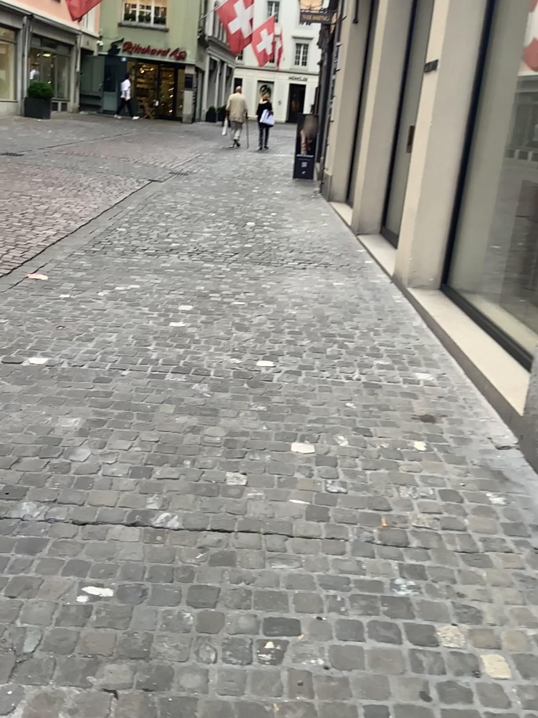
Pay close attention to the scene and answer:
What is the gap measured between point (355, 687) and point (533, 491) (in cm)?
137

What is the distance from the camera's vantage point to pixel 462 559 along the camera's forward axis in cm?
249

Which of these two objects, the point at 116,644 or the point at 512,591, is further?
the point at 512,591

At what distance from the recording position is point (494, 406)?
3.55 meters

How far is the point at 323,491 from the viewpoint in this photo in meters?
2.86

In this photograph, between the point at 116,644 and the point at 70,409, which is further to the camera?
the point at 70,409

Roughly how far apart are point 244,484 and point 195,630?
2.81 ft

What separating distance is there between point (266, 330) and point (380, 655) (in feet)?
9.42

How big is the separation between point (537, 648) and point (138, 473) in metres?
1.48

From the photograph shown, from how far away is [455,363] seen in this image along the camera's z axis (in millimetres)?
4377

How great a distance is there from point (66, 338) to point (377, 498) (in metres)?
2.22

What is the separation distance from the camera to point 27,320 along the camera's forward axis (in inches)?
180

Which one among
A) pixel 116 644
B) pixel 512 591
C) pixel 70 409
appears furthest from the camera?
pixel 70 409

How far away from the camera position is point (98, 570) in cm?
227

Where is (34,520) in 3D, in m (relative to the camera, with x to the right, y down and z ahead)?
(-0.76, 0.52, 2.50)

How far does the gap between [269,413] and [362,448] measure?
19.8 inches

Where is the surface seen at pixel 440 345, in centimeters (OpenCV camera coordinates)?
(106, -8, 467)

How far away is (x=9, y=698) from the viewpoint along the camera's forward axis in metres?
1.79

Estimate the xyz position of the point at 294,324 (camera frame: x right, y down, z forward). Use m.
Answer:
(0.17, -0.23, 4.90)

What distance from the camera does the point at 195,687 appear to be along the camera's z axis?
1.87m

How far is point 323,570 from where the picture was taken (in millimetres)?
2368

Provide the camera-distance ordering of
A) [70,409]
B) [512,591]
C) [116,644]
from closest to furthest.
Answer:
[116,644] < [512,591] < [70,409]
